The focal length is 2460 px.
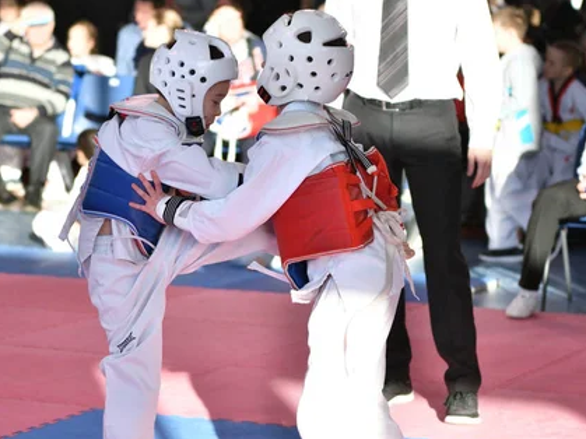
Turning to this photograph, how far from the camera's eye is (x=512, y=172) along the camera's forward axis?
17.0m

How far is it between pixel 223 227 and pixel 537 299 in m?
6.86

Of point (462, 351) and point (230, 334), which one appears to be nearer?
point (462, 351)

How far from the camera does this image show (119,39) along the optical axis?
2149 centimetres

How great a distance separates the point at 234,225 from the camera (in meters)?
6.91

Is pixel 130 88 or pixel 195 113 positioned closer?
pixel 195 113

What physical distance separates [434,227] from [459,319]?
372mm

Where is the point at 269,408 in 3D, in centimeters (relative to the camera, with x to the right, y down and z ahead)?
(-10, 77, 1002)

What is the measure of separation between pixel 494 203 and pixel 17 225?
418 cm

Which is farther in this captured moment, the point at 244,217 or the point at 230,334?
the point at 230,334

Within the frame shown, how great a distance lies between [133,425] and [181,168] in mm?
786

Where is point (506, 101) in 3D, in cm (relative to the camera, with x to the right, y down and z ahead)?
(146, -81, 1685)

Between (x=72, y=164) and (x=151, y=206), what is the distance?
1422 centimetres

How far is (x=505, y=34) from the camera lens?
55.8 ft

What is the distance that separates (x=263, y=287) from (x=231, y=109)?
2.51m

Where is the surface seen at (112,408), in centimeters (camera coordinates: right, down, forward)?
(-54, 56, 732)

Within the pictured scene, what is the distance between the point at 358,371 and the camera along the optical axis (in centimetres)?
699

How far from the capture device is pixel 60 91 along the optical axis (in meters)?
20.9

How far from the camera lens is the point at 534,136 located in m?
16.9

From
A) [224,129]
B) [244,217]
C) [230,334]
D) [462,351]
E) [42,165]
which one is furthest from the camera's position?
[42,165]

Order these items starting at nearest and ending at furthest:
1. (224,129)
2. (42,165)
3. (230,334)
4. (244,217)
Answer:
1. (244,217)
2. (230,334)
3. (224,129)
4. (42,165)

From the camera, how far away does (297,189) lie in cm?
692

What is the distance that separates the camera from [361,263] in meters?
6.95
